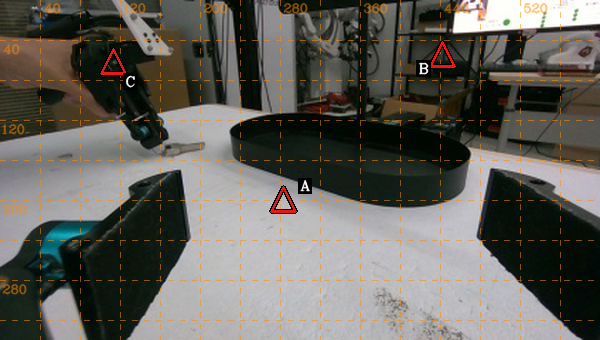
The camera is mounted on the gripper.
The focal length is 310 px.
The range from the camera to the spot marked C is 0.36 meters.
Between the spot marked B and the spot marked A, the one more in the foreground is the spot marked A.
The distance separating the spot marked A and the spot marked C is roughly 0.27 meters.
